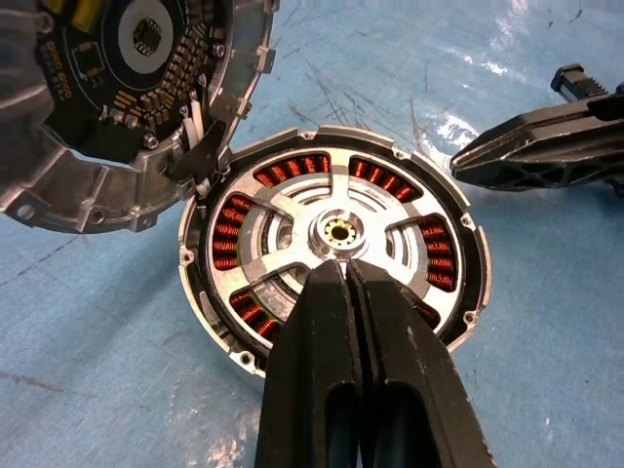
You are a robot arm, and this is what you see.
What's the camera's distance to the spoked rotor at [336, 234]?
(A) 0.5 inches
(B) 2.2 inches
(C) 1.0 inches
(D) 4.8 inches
D
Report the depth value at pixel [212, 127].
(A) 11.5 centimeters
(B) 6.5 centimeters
A
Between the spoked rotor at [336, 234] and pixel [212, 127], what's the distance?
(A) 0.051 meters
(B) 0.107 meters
A
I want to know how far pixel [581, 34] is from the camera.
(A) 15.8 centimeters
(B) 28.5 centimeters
B
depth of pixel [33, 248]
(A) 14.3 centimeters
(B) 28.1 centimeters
A
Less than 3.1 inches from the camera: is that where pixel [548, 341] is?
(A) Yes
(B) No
B
